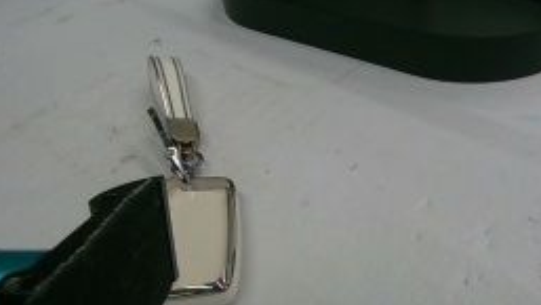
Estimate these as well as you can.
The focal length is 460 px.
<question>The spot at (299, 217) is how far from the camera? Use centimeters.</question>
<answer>~20.5 cm.</answer>
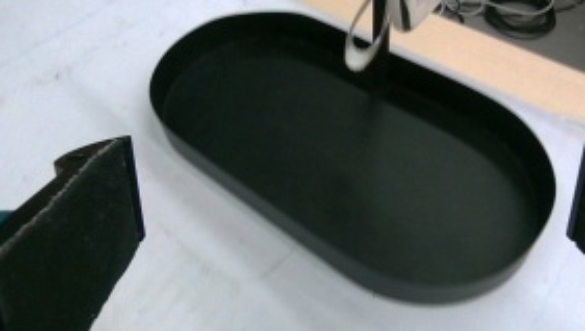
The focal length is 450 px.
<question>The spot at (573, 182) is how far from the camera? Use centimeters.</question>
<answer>~28.8 cm.</answer>
